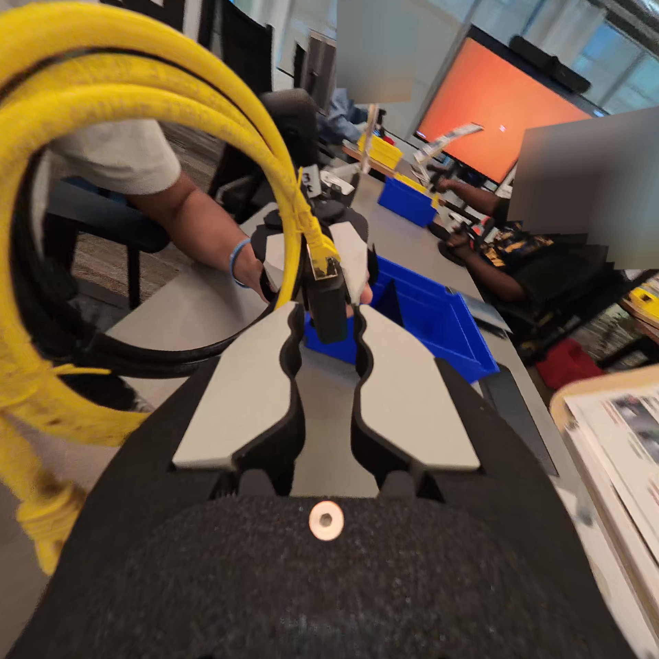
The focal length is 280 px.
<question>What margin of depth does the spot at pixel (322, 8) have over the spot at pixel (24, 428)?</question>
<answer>135 inches</answer>
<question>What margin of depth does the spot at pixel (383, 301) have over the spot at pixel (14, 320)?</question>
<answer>19 inches</answer>
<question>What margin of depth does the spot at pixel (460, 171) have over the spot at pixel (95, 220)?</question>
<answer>116 inches</answer>
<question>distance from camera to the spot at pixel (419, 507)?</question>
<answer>2 inches</answer>
